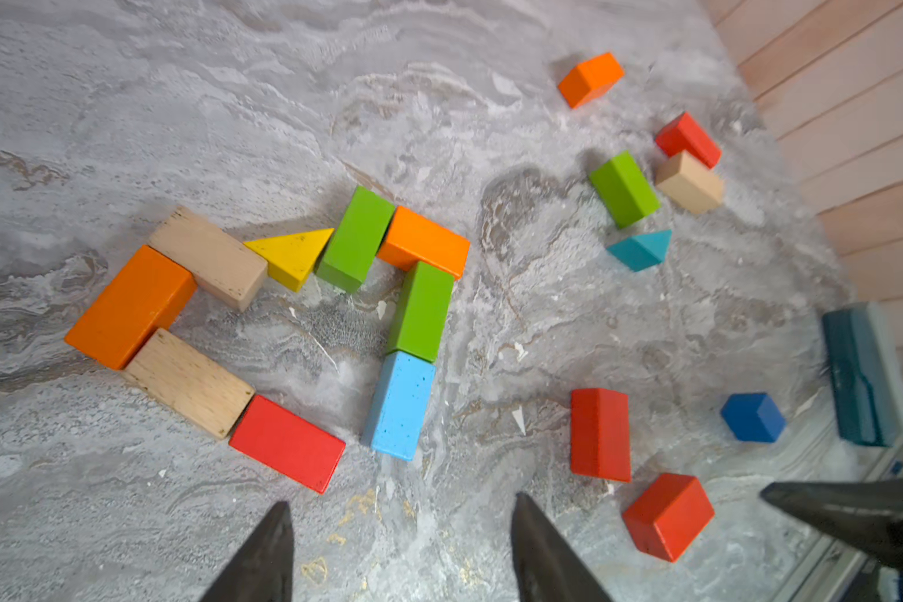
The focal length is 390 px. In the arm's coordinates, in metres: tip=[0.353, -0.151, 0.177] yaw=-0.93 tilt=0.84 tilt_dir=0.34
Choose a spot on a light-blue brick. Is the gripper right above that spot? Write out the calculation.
Light-blue brick: at (400, 405)
Spot straight below the gripper: (326, 466)
Offset right in the picture ≈ 0.043 m
Offset up in the picture ≈ 0.031 m
Picture right, in the arm's axes = (cos(yaw), sin(yaw)) = (cos(-0.93), sin(-0.93)) = (0.598, -0.802)
Picture up, in the arm's axes = (-sin(yaw), cos(yaw)) = (0.802, 0.598)
Move = offset right × picture right + offset up × picture up = 0.043 × (0.598, -0.802) + 0.031 × (0.802, 0.598) = (0.051, -0.016) m
Goal = tip + move = (0.353, -0.151) + (0.051, -0.016) = (0.404, -0.167) m
Distance to move = √(0.051² + (-0.016)²) = 0.053 m
Lined up (within 0.02 m)? 0.053 ≥ 0.02, so no
